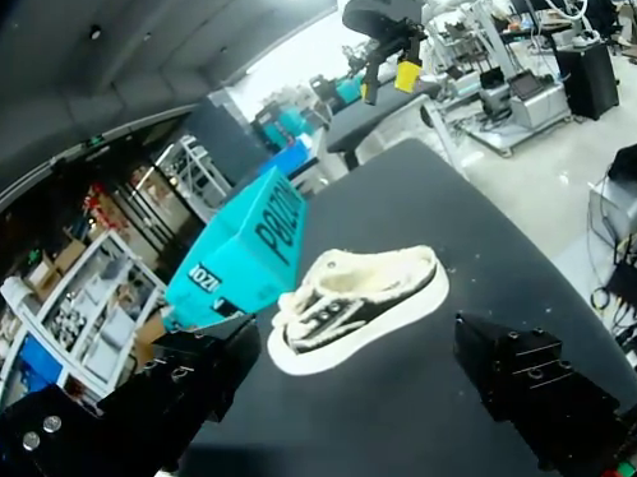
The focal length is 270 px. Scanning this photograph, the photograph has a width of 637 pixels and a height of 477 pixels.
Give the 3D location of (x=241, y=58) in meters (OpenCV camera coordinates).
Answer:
(-1.661, -3.532, 4.360)

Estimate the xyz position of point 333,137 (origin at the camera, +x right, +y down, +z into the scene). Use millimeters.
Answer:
(80, -588, 1493)

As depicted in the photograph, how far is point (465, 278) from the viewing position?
29.1cm

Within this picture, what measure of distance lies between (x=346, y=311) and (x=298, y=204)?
0.530m

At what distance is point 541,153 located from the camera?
123.1 centimetres

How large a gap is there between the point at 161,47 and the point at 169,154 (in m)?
1.855

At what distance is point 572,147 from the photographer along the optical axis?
1058mm

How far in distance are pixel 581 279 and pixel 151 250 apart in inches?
151.63

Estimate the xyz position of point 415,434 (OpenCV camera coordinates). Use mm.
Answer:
(84, 190, 196)

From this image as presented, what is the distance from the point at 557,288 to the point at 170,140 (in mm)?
5500

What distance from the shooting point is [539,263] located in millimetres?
228

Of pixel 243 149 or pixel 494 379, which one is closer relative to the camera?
pixel 494 379

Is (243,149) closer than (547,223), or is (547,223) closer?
(547,223)

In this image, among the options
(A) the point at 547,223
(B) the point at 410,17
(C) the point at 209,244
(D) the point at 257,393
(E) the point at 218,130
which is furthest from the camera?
(E) the point at 218,130

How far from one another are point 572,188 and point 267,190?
1465 mm

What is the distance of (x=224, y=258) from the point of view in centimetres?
48.0

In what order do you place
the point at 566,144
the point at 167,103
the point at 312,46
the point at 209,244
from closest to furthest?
the point at 209,244, the point at 566,144, the point at 167,103, the point at 312,46

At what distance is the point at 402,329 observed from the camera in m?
0.302

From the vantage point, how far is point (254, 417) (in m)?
0.337

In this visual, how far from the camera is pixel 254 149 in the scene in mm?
1830

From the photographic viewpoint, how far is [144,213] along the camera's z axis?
318.9cm

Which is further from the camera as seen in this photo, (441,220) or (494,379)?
(441,220)

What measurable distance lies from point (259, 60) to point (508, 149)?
497.3cm
